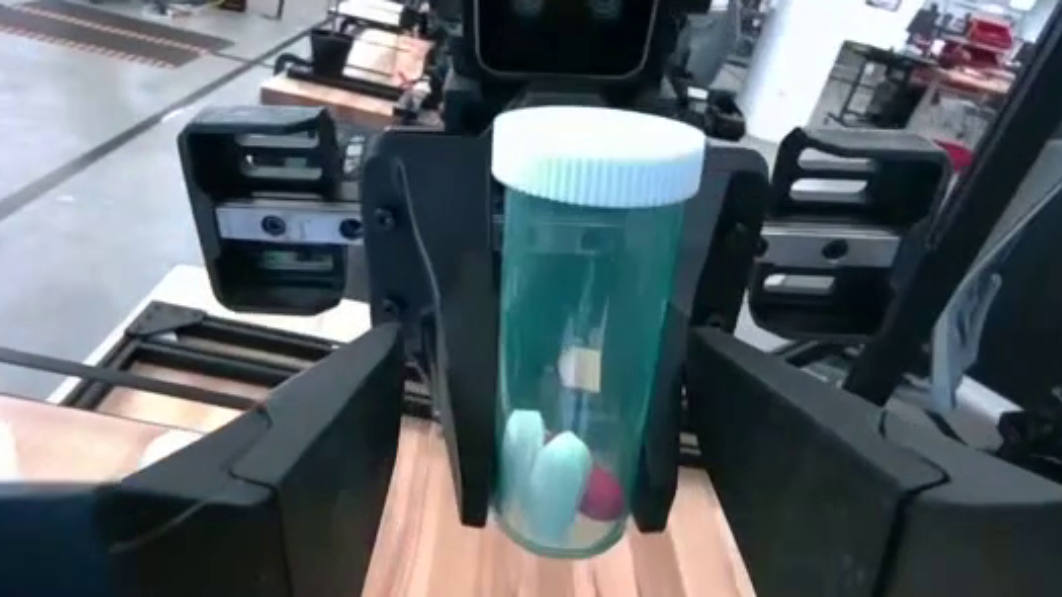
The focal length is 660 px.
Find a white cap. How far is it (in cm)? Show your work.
Location: (585, 156)
Edges: (493, 146), (700, 167)
Apparent size = √((700 - 493)² + (167 - 146)²) = 208 px
True size ≈ 2.7 cm
Distance = focal length × true size / apparent size = 660 × 2.7 / 208 = 8.6 cm
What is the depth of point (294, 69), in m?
1.718
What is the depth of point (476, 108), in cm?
16.5
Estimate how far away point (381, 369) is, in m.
0.087
